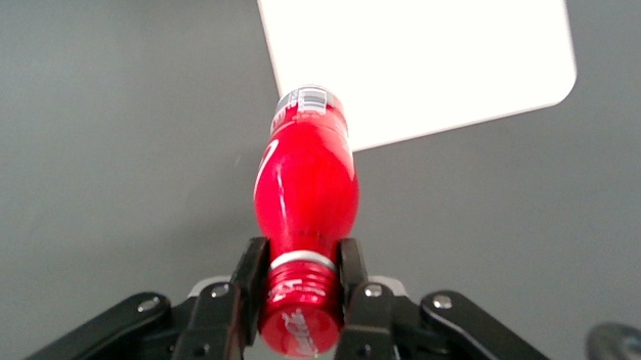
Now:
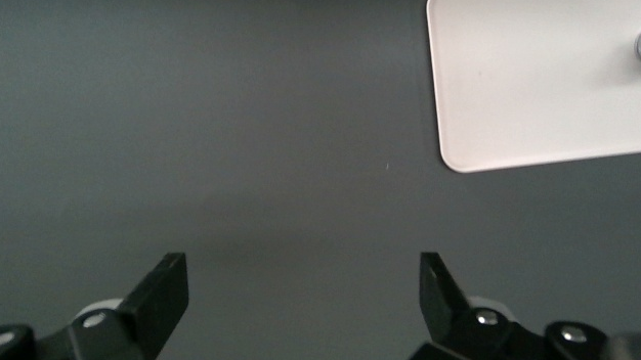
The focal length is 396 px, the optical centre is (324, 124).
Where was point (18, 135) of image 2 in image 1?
out of view
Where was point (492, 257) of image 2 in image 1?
[367, 238]
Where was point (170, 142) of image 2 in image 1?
out of view
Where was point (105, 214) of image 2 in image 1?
out of view
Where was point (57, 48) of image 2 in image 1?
out of view
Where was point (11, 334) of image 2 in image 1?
on the gripper
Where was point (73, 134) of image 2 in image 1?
out of view
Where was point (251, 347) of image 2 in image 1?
out of view
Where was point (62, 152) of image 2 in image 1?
out of view
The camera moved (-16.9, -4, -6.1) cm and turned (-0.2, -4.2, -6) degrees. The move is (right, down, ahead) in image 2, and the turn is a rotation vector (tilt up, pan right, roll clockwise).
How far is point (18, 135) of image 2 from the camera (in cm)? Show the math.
Match in image 1: out of view, so can't triangulate
Depth by eye ~ 57.5 cm
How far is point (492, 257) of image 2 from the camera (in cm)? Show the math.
Match in image 1: (367, 238)
Lens distortion: small
Without the rotation = (367, 238) rotated by (0.2, 4.2, 6) degrees = (384, 243)
Shift in x = 384 - 492 = -108 px
Pixels from centre = 384 - 324 = 60 px
Depth = (focal length * move right - pixels from centre * move ahead) / shift = (396 * (-16.9) - 60 * (-6.1)) / (-108) = (-6692.4 - (-366)) / (-108) = -6326.4 / (-108) = 58.6 cm
